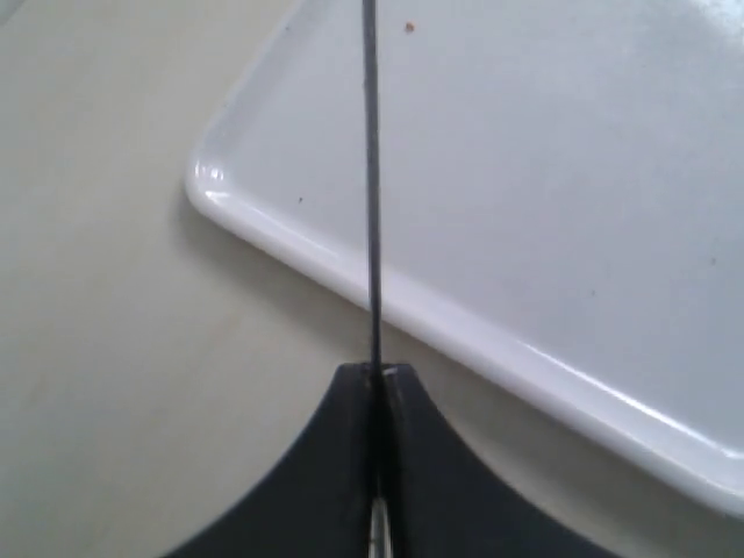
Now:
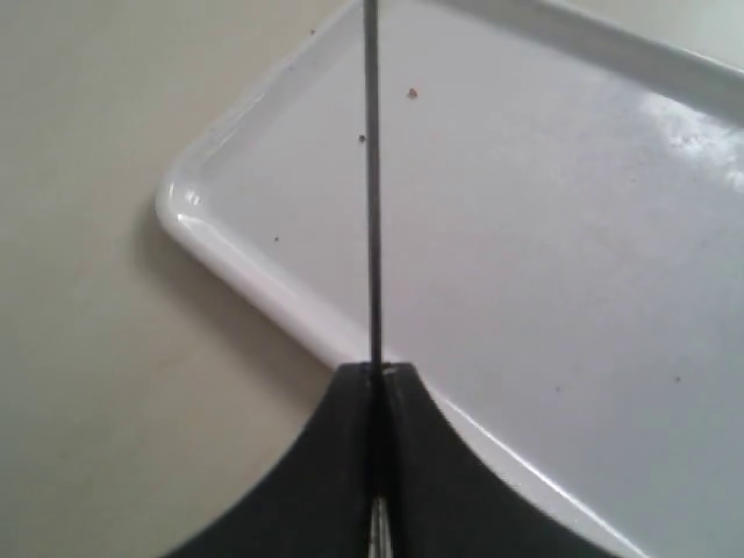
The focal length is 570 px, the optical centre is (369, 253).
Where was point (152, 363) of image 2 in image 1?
[208, 331]
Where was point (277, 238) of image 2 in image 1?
[301, 200]
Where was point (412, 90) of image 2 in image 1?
[408, 24]
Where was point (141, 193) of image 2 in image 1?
[171, 178]
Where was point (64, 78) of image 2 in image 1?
[85, 84]
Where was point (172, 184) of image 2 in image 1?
[197, 163]
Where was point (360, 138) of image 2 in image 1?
[366, 84]
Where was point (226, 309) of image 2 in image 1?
[265, 272]
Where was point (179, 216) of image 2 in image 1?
[208, 193]
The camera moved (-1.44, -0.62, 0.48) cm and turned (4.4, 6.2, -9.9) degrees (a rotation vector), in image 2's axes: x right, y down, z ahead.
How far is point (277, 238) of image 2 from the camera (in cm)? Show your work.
Match in image 1: (301, 200)
Lens distortion: small
Corrected for the turn = (301, 200) rotated by (-4.4, -6.2, 9.9) degrees = (245, 227)
Shift in x = 245 - 277 = -32 px
Pixels from centre = 245 - 369 = -124 px
Depth = (focal length · move right - pixels from centre · move ahead) / shift = (570 · (-1.44) - (-124) · 0.48) / (-32) = (-820.8 - (-59.52)) / (-32) = -761.28 / (-32) = 23.8 cm
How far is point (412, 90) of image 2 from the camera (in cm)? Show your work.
Match in image 1: (408, 24)
Lens distortion: small
Corrected for the turn = (408, 24) rotated by (-4.4, -6.2, 9.9) degrees = (380, 79)
Shift in x = 380 - 412 = -32 px
Pixels from centre = 380 - 369 = 11 px
Depth = (focal length · move right - pixels from centre · move ahead) / shift = (570 · (-1.44) - 11 · 0.48) / (-32) = (-820.8 - 5.28) / (-32) = -826.08 / (-32) = 25.8 cm
